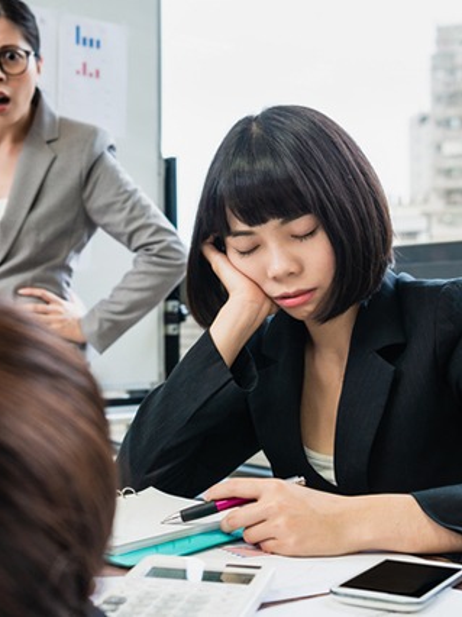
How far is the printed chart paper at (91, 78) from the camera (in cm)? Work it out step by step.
Edge pixels: (116, 23), (113, 139)
Physical span: about 36.3 cm
Span in pixels = sqrt((116 - 113)^2 + (139 - 23)^2) = 116 px
Focal length: about 900 px
Distance from the camera = focal length * physical span / span in pixels = 900 * 36.3 / 116 = 281.6 cm
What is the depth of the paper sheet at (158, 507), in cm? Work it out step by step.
Edge pixels: (109, 544), (226, 511)
Physical span: about 14.1 cm
Span in pixels = sqrt((226 - 109)^2 + (544 - 511)^2) = 122 px
Distance from the camera = focal length * physical span / span in pixels = 900 * 14.1 / 122 = 104.0 cm
